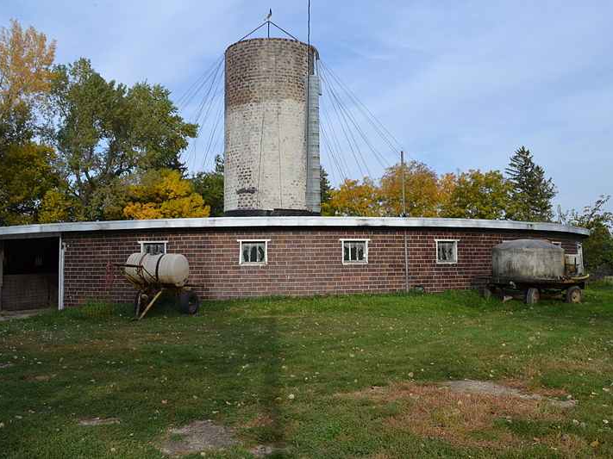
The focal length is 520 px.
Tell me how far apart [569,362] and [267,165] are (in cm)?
1658

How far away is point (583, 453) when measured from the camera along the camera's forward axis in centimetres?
428

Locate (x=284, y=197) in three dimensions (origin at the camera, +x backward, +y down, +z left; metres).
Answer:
(-22.69, -1.39, 0.98)

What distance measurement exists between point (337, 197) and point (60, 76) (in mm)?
21473

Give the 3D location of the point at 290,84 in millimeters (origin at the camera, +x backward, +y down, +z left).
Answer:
(-22758, -6345, 682)

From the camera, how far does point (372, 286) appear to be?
54.2ft

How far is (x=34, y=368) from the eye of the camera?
7736 millimetres

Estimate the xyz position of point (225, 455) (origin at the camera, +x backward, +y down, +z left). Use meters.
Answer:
(-4.33, 1.89, 0.68)

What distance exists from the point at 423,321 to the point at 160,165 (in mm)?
31711

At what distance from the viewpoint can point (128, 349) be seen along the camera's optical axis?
921cm

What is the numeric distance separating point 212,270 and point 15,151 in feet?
71.1

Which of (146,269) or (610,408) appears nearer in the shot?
(610,408)

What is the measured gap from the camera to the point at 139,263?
46.3ft

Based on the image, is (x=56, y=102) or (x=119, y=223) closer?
(x=119, y=223)

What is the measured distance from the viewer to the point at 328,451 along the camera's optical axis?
4390mm

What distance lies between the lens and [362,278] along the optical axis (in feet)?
54.1

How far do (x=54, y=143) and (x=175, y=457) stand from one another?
114 feet

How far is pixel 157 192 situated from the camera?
34518 mm

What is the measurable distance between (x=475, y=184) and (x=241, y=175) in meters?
25.0

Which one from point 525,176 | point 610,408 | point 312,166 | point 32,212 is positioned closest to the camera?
point 610,408

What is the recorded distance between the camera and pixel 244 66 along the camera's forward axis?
902 inches

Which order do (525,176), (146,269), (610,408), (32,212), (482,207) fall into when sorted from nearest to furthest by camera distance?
1. (610,408)
2. (146,269)
3. (32,212)
4. (482,207)
5. (525,176)
